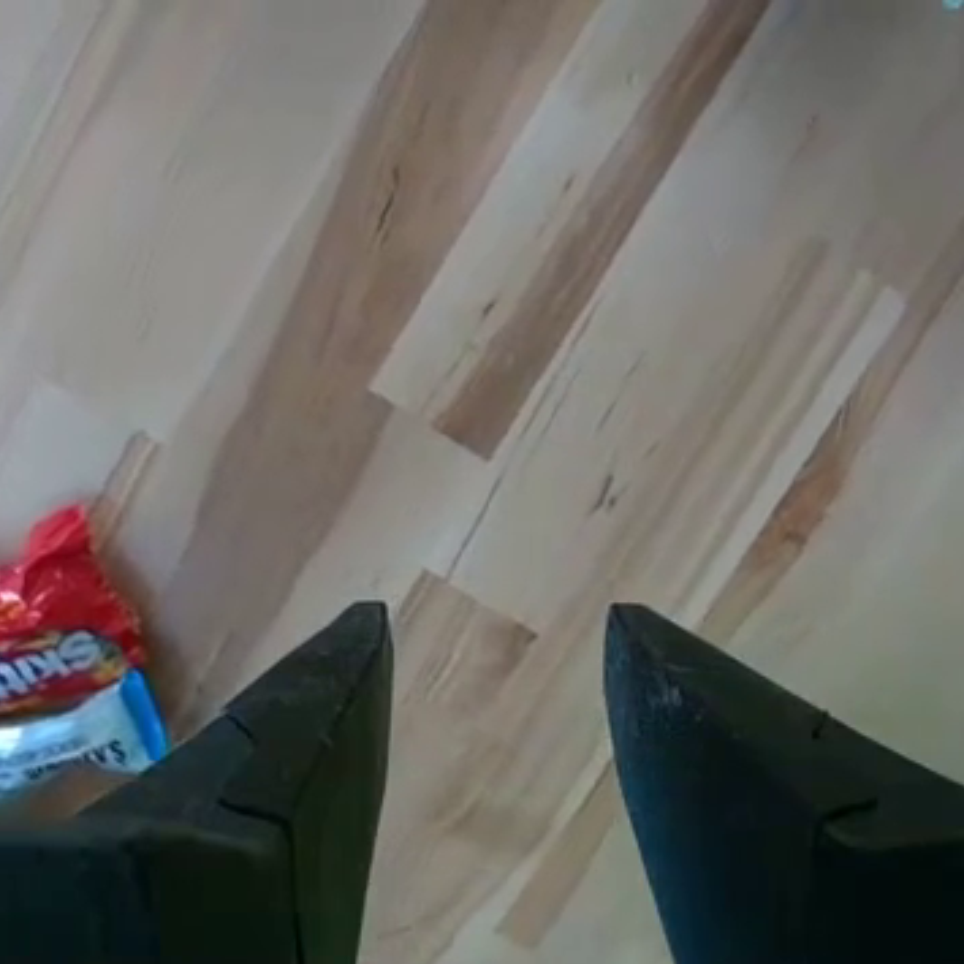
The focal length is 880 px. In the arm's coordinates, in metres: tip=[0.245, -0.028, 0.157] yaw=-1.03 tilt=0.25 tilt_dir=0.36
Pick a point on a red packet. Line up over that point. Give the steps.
Red packet: pixel (1, 631)
Going straight down, the gripper lands at: (436, 502)
Offset right in the picture ≈ -0.129 m
Offset up in the picture ≈ -0.034 m
Picture right, in the arm's axes = (cos(yaw), sin(yaw)) = (cos(-1.03), sin(-1.03)) = (0.515, -0.857)
Picture up, in the arm's axes = (-sin(yaw), cos(yaw)) = (0.857, 0.515)
Move = offset right * picture right + offset up * picture up = -0.129 * (0.515, -0.857) + (-0.034) * (0.857, 0.515) = (-0.096, 0.093) m
Goal = tip + move = (0.245, -0.028) + (-0.096, 0.093) = (0.149, 0.065) m
Length of the move = sqrt((-0.096)^2 + 0.093^2) = 0.134 m
Lined up to begin with (within 0.02 m)? 0.134 >= 0.02, so no
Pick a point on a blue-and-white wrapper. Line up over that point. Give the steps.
Blue-and-white wrapper: pixel (20, 767)
Going straight down, the gripper lands at: (436, 502)
Offset right in the picture ≈ -0.129 m
Offset up in the picture ≈ -0.077 m
Picture right, in the arm's axes = (cos(yaw), sin(yaw)) = (cos(-1.03), sin(-1.03)) = (0.515, -0.857)
Picture up, in the arm's axes = (-sin(yaw), cos(yaw)) = (0.857, 0.515)
Move = offset right * picture right + offset up * picture up = -0.129 * (0.515, -0.857) + (-0.077) * (0.857, 0.515) = (-0.132, 0.071) m
Goal = tip + move = (0.245, -0.028) + (-0.132, 0.071) = (0.113, 0.043) m
Length of the move = sqrt((-0.132)^2 + 0.071^2) = 0.150 m
Lined up to begin with (within 0.02 m)? 0.150 >= 0.02, so no
